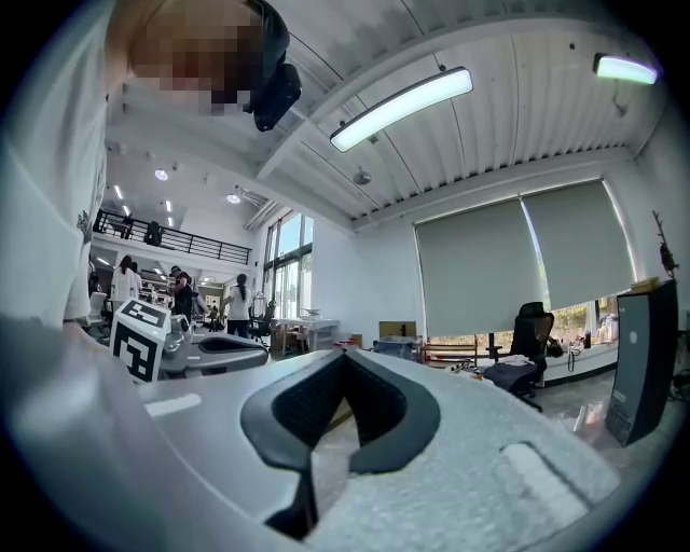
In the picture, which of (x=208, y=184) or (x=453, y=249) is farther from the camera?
(x=208, y=184)

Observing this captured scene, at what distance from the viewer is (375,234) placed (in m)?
2.778

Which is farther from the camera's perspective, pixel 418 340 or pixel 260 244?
pixel 260 244

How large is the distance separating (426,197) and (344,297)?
2148 mm

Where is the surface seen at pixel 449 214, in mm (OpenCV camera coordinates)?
(1545, -849, 2126)

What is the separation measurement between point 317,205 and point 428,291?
206.5 centimetres

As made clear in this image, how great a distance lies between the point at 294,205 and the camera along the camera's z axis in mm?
2094

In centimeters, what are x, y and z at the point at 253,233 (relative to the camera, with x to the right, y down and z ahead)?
(-407.6, -164.9, 654.2)

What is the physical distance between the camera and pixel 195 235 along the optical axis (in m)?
4.734

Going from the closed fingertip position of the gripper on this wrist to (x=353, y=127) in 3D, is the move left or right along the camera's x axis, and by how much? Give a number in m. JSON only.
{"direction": "right", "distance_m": 0.060}

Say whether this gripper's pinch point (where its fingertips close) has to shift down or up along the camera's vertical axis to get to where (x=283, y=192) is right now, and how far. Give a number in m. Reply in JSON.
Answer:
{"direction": "up", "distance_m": 1.042}

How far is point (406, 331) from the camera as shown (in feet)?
6.960

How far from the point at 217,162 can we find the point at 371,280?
8.632 feet

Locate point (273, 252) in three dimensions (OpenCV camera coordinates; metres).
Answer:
(-2.630, -0.645, 5.572)

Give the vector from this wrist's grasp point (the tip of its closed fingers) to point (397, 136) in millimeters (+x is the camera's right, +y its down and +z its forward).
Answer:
(526, -1411, 1219)

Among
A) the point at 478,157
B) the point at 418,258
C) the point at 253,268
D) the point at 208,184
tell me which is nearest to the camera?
the point at 478,157

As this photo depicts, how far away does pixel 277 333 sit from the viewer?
3.253 m

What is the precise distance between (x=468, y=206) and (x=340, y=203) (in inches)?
76.07

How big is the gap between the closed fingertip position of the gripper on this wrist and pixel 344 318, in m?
2.888

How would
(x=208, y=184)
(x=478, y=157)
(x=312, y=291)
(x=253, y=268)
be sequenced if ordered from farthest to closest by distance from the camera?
1. (x=253, y=268)
2. (x=208, y=184)
3. (x=312, y=291)
4. (x=478, y=157)

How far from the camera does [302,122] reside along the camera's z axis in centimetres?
102.4

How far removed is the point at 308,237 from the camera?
175.47 inches

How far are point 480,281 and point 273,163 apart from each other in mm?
2822

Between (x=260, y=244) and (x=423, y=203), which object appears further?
(x=260, y=244)

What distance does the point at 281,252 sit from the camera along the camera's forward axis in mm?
5212

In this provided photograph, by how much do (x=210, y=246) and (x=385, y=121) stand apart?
22.953 feet

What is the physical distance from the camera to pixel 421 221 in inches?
93.10
